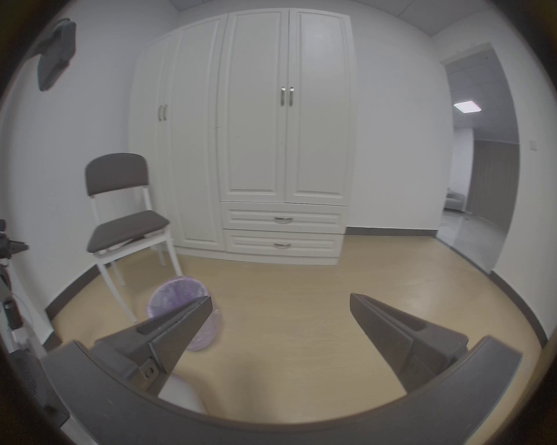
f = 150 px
3D distance between the surface at (241,236) and the surface at (266,252) (inches) ... 8
camera range to the surface at (385,192) (inches) ... 52
distance camera to the surface at (224,143) (inches) ... 30
viewer distance to the surface at (284,90) (inches) ... 25
farther item, the surface at (356,125) vs the surface at (373,271) ... surface at (373,271)
range to the surface at (241,236) (inches) ... 39
estimated depth of the surface at (266,252) (inches) ... 40
